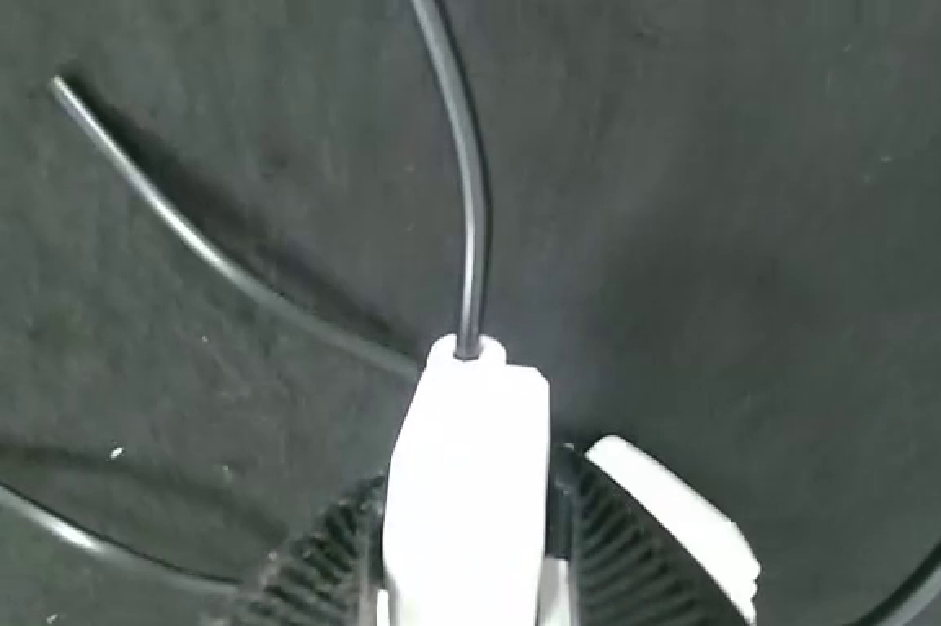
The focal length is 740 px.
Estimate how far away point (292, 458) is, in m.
0.180
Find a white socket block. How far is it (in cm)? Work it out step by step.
Pixel: (465, 538)
Opposite edges: (383, 524), (544, 532)
Size in pixels = sqrt((544 - 383)**2 + (532 - 524)**2) = 161 px
Real size ~ 2.4 cm
Distance = focal length * real size / size in pixels = 740 * 2.4 / 161 = 11.0 cm
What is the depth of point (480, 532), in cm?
11.1
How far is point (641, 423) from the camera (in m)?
0.181
